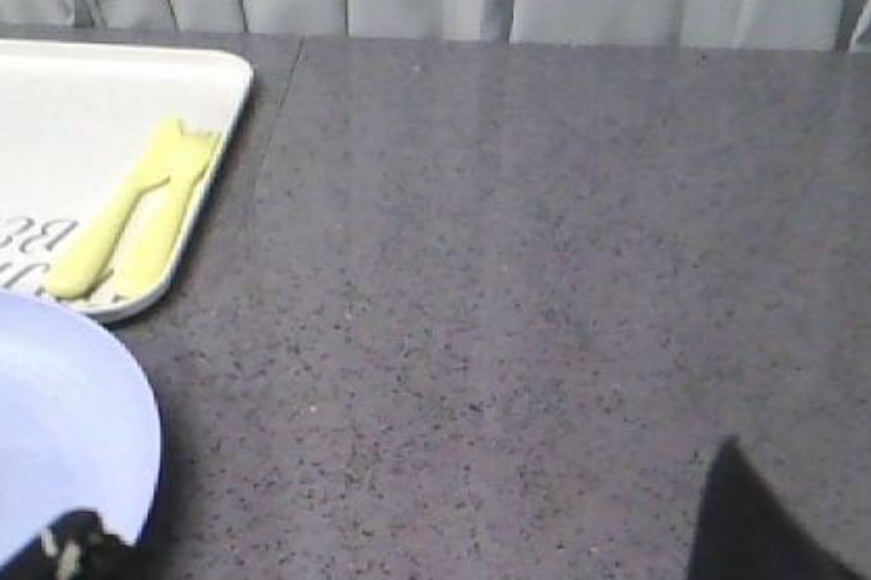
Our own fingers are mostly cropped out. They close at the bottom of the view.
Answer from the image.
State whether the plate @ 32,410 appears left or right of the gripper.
left

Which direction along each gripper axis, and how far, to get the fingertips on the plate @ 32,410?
left 14.8 centimeters, down 12.0 centimeters and forward 27.6 centimeters

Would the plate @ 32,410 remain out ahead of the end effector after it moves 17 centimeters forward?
yes

